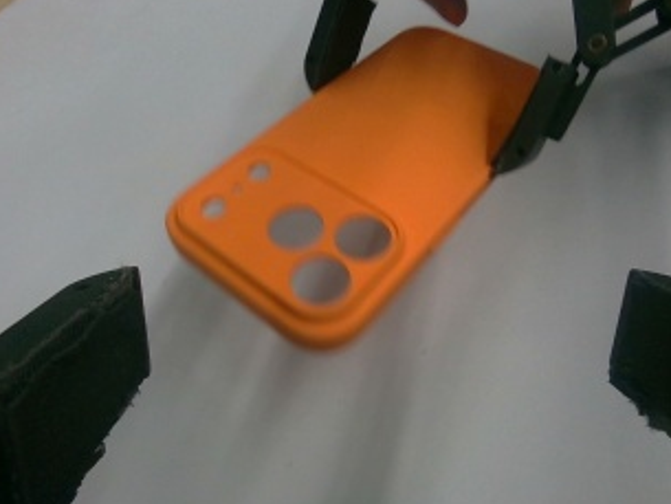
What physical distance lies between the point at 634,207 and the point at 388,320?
0.154 m

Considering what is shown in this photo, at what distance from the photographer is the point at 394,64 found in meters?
0.198

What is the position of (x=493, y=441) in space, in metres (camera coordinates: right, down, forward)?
(0.064, 0.077, 0.192)

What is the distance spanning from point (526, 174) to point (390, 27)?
161 mm

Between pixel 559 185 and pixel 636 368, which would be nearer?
pixel 636 368

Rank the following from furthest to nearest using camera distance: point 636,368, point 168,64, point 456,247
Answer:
point 168,64 → point 456,247 → point 636,368

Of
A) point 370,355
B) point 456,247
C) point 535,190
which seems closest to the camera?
point 370,355

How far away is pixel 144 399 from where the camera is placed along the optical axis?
20.1cm

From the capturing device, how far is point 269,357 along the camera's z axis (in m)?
0.212

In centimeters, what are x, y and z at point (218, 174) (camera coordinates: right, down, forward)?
(-3.8, -2.5, 15.8)

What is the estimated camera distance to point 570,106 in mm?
151

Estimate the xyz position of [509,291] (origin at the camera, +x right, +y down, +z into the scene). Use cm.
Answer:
(8.4, 1.9, 23.0)

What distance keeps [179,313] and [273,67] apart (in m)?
0.190

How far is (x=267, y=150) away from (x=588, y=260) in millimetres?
173

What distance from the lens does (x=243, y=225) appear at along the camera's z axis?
0.481 ft

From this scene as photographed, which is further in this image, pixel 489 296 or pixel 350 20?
pixel 489 296

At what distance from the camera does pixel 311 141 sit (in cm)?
16.9

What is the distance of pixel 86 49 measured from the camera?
1.121 feet

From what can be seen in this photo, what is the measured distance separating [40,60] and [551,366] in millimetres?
377

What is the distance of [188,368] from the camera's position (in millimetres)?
209

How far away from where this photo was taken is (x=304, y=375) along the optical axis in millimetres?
207

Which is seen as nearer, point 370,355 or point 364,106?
point 364,106

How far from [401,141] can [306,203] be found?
0.045 metres
